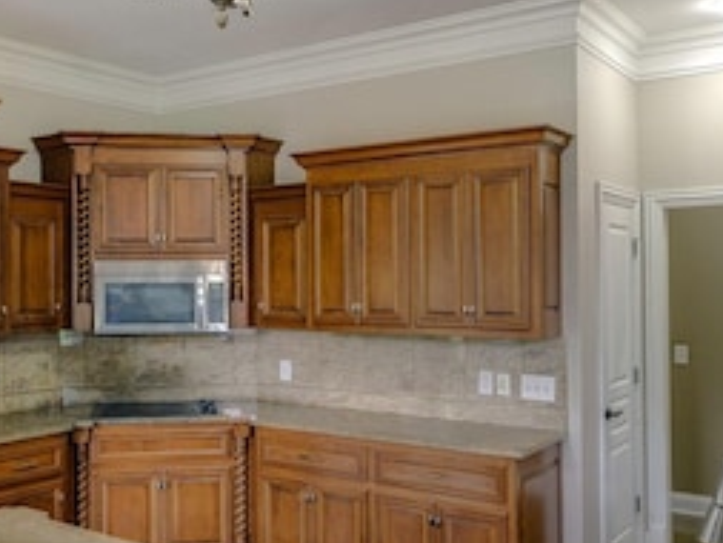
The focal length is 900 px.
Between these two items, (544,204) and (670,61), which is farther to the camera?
(670,61)

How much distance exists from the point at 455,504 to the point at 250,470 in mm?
1205

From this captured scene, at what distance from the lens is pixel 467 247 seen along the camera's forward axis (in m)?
4.50

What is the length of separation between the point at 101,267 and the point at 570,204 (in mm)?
2524

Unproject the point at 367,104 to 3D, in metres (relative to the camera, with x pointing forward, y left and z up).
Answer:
(5.17, -0.01, 0.95)

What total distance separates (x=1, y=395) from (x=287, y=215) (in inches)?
75.0

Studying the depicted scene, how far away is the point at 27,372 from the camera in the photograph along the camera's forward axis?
5.03 meters

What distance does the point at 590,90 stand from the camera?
4690 mm

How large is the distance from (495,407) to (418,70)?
186 cm

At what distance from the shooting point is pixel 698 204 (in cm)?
518

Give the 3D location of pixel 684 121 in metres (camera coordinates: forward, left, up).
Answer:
(5.20, -1.74, 0.82)

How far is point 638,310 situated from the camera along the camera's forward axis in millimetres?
5304

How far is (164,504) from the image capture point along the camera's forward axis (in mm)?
4672

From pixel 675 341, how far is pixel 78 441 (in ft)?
14.3

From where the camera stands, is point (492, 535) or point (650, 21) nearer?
point (492, 535)

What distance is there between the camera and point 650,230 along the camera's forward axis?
210 inches

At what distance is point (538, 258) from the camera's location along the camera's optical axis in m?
4.35

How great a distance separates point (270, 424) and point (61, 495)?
114 centimetres

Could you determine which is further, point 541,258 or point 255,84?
point 255,84

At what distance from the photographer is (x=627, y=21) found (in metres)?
4.87

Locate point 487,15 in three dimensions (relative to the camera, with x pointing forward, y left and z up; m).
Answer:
(4.66, -0.61, 1.29)
